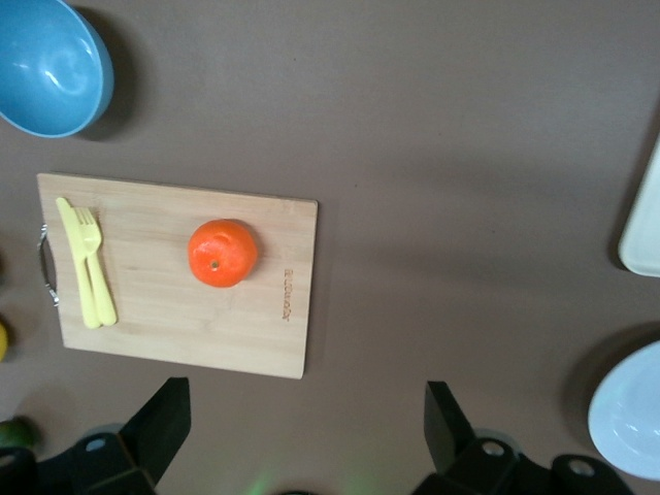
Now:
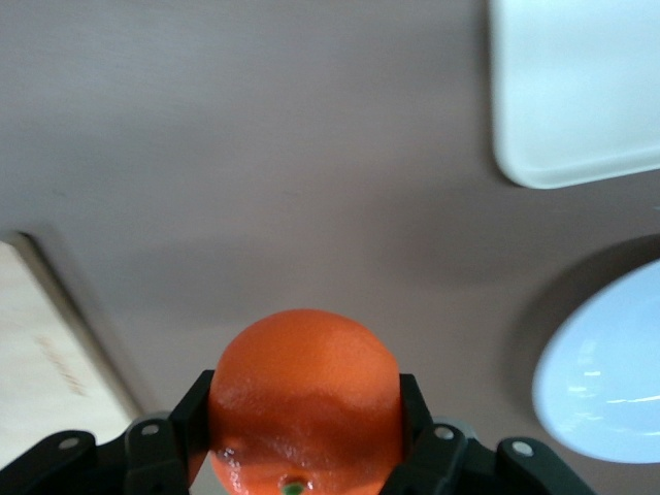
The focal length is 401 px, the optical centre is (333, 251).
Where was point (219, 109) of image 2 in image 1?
[478, 174]
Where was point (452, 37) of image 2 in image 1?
[615, 181]
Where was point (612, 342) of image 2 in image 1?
[640, 385]
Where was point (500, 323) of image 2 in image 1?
[575, 352]
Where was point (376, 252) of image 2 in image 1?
[523, 283]
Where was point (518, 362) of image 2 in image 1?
[575, 384]
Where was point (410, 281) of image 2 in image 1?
[534, 307]
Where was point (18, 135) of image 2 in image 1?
[357, 148]
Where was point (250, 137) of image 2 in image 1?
[486, 194]
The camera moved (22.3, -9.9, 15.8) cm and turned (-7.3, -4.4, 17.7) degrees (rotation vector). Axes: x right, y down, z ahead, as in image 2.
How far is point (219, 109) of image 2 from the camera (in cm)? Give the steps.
Match in image 1: (478, 174)
Lens distortion: small
Corrected for the turn = (478, 174) rotated by (7.3, 4.4, -17.7) degrees = (479, 68)
Shift in x = 479 - 219 = 260 px
Pixels from centre = 479 - 333 = 146 px
Depth = (focal length · move right - pixels from centre · move ahead) / shift = (401 · 22.3 - 146 · 15.8) / 260 = (8942.3 - 2306.8) / 260 = 6635.5 / 260 = 25.5 cm
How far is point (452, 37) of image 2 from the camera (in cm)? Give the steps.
Match in image 1: (615, 181)
Lens distortion: small
Corrected for the turn = (615, 181) rotated by (7.3, 4.4, -17.7) degrees = (631, 24)
Shift in x = 631 - 452 = 179 px
Pixels from centre = 631 - 333 = 298 px
Depth = (focal length · move right - pixels from centre · move ahead) / shift = (401 · 22.3 - 298 · 15.8) / 179 = (8942.3 - 4708.4) / 179 = 4233.9 / 179 = 23.7 cm
